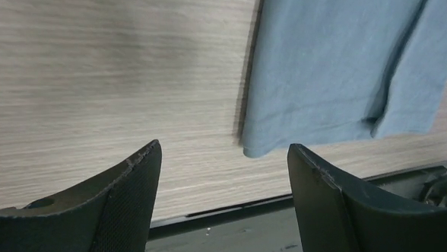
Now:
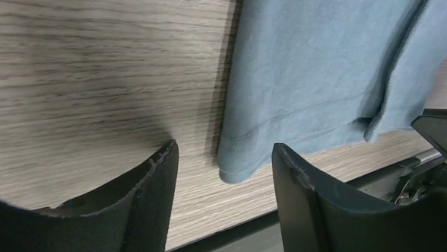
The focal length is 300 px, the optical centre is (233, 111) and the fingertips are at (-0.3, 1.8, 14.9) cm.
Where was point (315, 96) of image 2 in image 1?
[323, 95]
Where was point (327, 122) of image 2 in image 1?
[335, 118]
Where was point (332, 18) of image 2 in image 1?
[332, 34]
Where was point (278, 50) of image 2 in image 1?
[287, 58]
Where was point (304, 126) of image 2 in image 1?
[313, 119]
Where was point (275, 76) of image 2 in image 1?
[286, 77]
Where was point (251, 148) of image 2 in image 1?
[266, 131]
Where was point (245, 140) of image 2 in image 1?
[262, 125]
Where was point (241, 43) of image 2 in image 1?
[258, 52]
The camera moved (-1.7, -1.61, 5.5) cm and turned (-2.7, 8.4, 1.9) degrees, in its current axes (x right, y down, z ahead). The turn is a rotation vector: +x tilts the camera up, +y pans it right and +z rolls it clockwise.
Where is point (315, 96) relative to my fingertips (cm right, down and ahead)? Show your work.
In image 1: (323, 95)
Lens distortion: small
Corrected for the turn = (323, 95) rotated by (2.7, -8.4, -1.9) degrees = (276, 79)
Shift in x = 276 − 315 = -39 px
Pixels from centre = 276 − 233 = 43 px
Depth = (focal length × move right − pixels from centre × move ahead) / shift = (300 × (-1.7) − 43 × 5.5) / (-39) = (-510 − 236.5) / (-39) = -746.5 / (-39) = 19.1 cm
Right of the camera = (x − centre x) × depth / focal length = (315 − 233) × 19.1 / 300 = 5.2 cm
Down from the camera = (y − centre y) × depth / focal length = (96 − 111) × 19.1 / 300 = -1.0 cm
Offset = (right, down, depth) − fingertips = (5.2, -1.0, 19.1) − (-0.3, 1.8, 14.9) = (5.5, -2.8, 4.2) cm
If I closed now, would that point be between the fingertips? no
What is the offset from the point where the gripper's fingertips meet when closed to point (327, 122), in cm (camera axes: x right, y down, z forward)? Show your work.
In image 1: (335, 118)
Lens distortion: small
Corrected for the turn = (335, 118) rotated by (2.7, -8.4, -1.9) degrees = (288, 101)
Shift in x = 288 − 327 = -39 px
Pixels from centre = 288 − 233 = 55 px
Depth = (focal length × move right − pixels from centre × move ahead) / shift = (300 × (-1.7) − 55 × 5.5) / (-39) = (-510 − 302.5) / (-39) = -812.5 / (-39) = 20.8 cm
Right of the camera = (x − centre x) × depth / focal length = (327 − 233) × 20.8 / 300 = 6.5 cm
Down from the camera = (y − centre y) × depth / focal length = (122 − 111) × 20.8 / 300 = 0.8 cm
Offset = (right, down, depth) − fingertips = (6.5, 0.8, 20.8) − (-0.3, 1.8, 14.9) = (6.8, -1.0, 5.9) cm
If I closed now, would that point be between the fingertips? no
